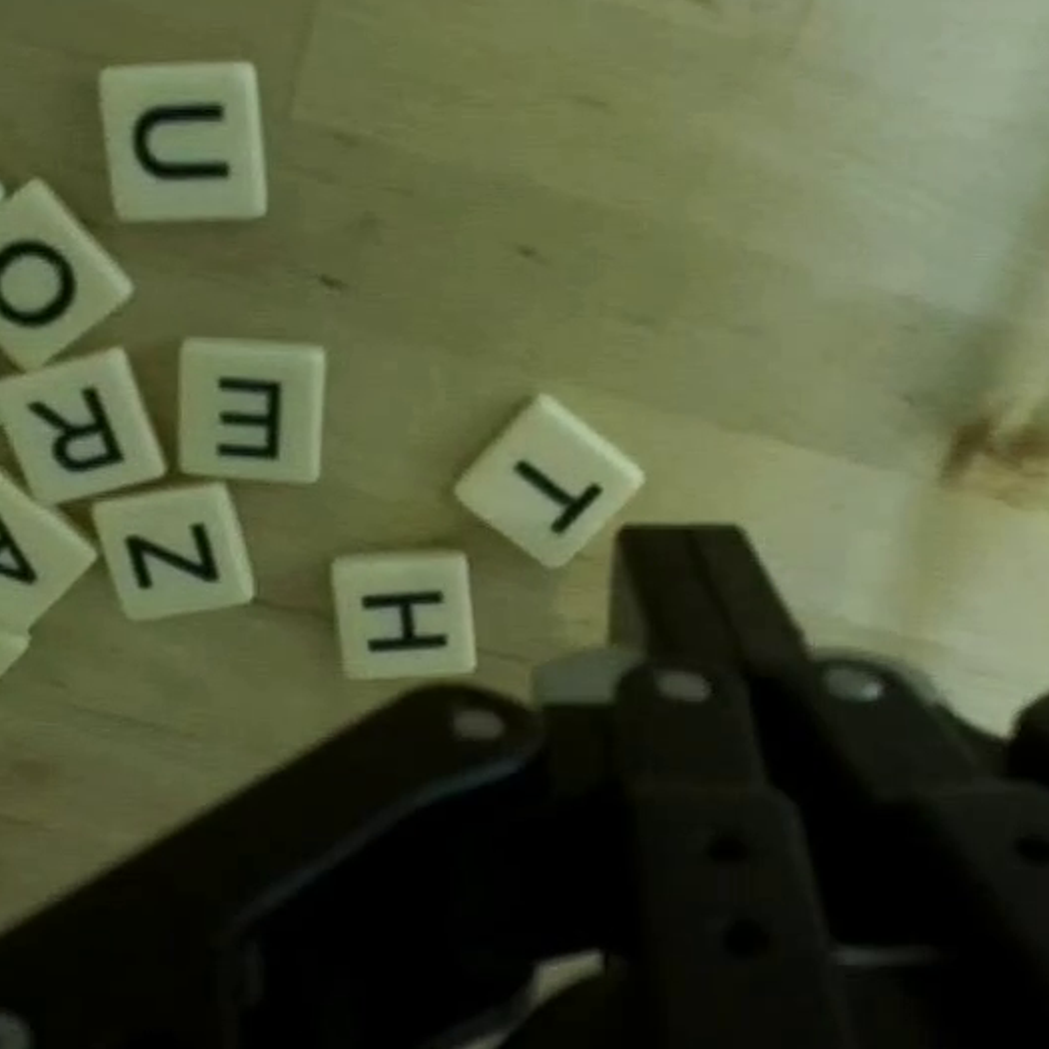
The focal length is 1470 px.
<question>What is the depth value of the tile at (80, 424)?</question>
<answer>About 193 millimeters from the camera.</answer>
<question>Do you know how wide the tile at (80, 424) is?</question>
<answer>19 millimeters, roughly.</answer>
